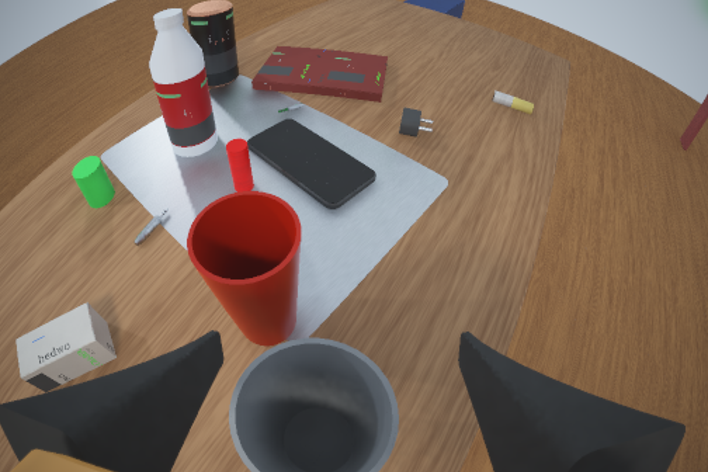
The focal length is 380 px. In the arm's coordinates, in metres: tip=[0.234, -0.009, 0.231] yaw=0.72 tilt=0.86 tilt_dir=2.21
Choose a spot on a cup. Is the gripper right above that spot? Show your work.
Cup: at (313, 415)
Where the gripper would land, going straight down: (333, 422)
Offset right in the image ≈ -0.014 m
Offset up in the image ≈ 0.005 m
Image right, in the arm's axes = (cos(yaw), sin(yaw)) = (cos(0.72), sin(0.72)) = (0.752, 0.659)
Image up, in the arm's axes = (-sin(yaw), cos(yaw)) = (-0.659, 0.752)
Move = offset right * image right + offset up * image up = -0.014 * (0.752, 0.659) + 0.005 * (-0.659, 0.752) = (-0.014, -0.005) m
New position = tip + move = (0.234, -0.009) + (-0.014, -0.005) = (0.220, -0.014) m
Distance to move = sqrt((-0.014)^2 + (-0.005)^2) = 0.015 m
Lined up (within 0.02 m)? 0.015 < 0.02, so yes
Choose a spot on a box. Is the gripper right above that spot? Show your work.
Box: at (65, 349)
Where the gripper would land, going straight down: (333, 422)
Offset right in the image ≈ -0.210 m
Offset up in the image ≈ 0.018 m
Image right, in the arm's axes = (cos(yaw), sin(yaw)) = (cos(0.72), sin(0.72)) = (0.752, 0.659)
Image up, in the arm's axes = (-sin(yaw), cos(yaw)) = (-0.659, 0.752)
Move = offset right * image right + offset up * image up = -0.210 * (0.752, 0.659) + 0.018 * (-0.659, 0.752) = (-0.170, -0.125) m
New position = tip + move = (0.234, -0.009) + (-0.170, -0.125) = (0.064, -0.134) m
Distance to move = sqrt((-0.170)^2 + (-0.125)^2) = 0.211 m
Lined up (within 0.02 m)? 0.211 >= 0.02, so no
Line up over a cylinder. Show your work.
Cylinder: at (239, 165)
Where the gripper would land, going straight down: (333, 422)
Offset right in the image ≈ -0.102 m
Offset up in the image ≈ 0.221 m
Image right, in the arm's axes = (cos(yaw), sin(yaw)) = (cos(0.72), sin(0.72)) = (0.752, 0.659)
Image up, in the arm's axes = (-sin(yaw), cos(yaw)) = (-0.659, 0.752)
Move = offset right * image right + offset up * image up = -0.102 * (0.752, 0.659) + 0.221 * (-0.659, 0.752) = (-0.222, 0.099) m
New position = tip + move = (0.234, -0.009) + (-0.222, 0.099) = (0.012, 0.090) m
Distance to move = sqrt((-0.222)^2 + 0.099^2) = 0.243 m
Already lined up (within 0.02 m)? 0.243 >= 0.02, so no
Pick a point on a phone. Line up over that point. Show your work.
Phone: at (312, 163)
Where the gripper would land, going straight down: (333, 422)
Offset right in the image ≈ -0.034 m
Offset up in the image ≈ 0.263 m
Image right, in the arm's axes = (cos(yaw), sin(yaw)) = (cos(0.72), sin(0.72)) = (0.752, 0.659)
Image up, in the arm's axes = (-sin(yaw), cos(yaw)) = (-0.659, 0.752)
Move = offset right * image right + offset up * image up = -0.034 * (0.752, 0.659) + 0.263 * (-0.659, 0.752) = (-0.199, 0.175) m
New position = tip + move = (0.234, -0.009) + (-0.199, 0.175) = (0.035, 0.166) m
Distance to move = sqrt((-0.199)^2 + 0.175^2) = 0.265 m
Already lined up (within 0.02 m)? 0.265 >= 0.02, so no
